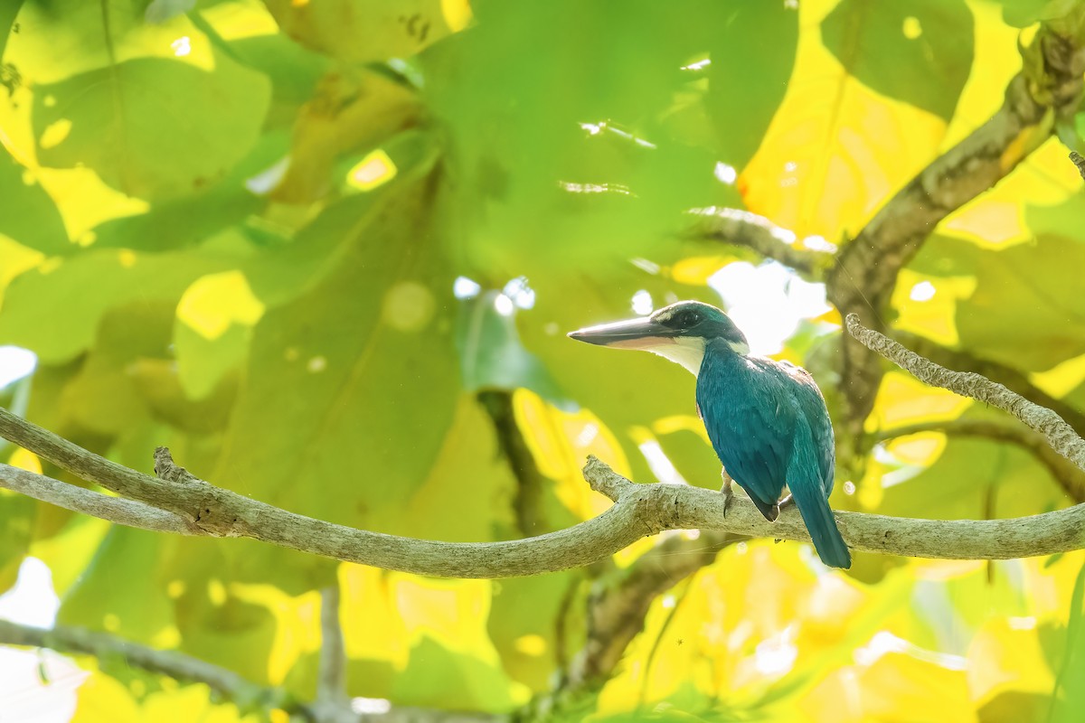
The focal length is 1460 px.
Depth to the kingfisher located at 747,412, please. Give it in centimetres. 63.9 cm
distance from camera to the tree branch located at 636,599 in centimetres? 80.7 cm
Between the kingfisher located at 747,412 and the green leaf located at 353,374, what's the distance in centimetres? 24.1 cm
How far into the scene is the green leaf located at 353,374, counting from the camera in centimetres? 78.5 cm
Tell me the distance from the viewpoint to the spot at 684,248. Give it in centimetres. 75.3 cm
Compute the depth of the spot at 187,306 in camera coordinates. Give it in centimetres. 79.5 cm
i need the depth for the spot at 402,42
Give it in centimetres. 72.6 cm
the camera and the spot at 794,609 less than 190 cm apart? Yep
